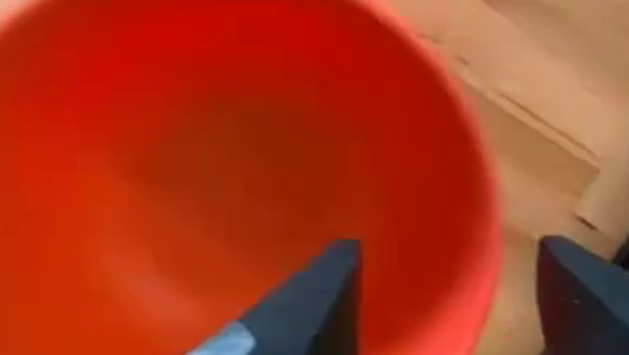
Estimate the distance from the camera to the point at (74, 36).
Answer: About 7.3 inches.
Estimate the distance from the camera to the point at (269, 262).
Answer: About 9.7 inches.
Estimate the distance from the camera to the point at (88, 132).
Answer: About 8.4 inches.
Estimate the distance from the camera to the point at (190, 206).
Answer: About 9.4 inches.
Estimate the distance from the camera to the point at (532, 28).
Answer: About 9.1 inches.
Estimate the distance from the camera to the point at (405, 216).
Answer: About 8.6 inches.
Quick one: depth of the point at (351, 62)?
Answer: About 8.0 inches.
